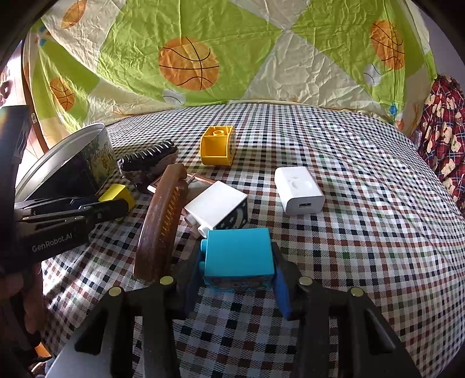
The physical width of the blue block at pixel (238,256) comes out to 3.8 centimetres.
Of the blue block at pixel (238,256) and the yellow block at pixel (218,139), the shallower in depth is the blue block.
